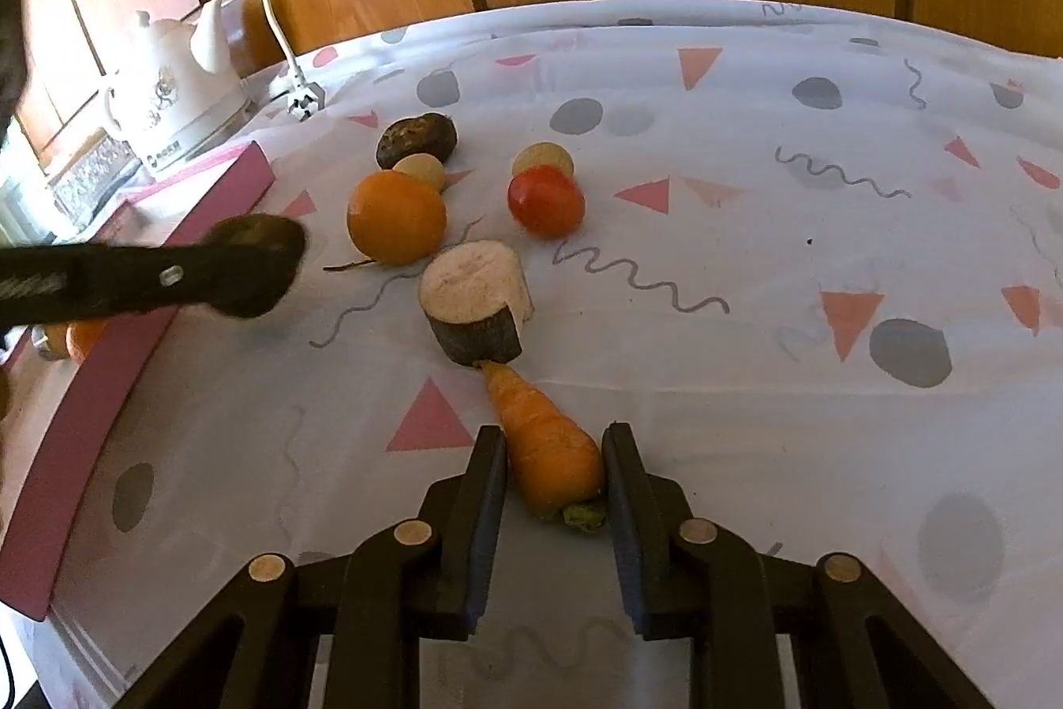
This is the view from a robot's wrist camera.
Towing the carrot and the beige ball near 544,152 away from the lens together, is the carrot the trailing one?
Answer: yes
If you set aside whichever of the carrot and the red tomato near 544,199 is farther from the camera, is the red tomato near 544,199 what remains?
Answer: no
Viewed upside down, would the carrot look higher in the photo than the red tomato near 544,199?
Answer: yes
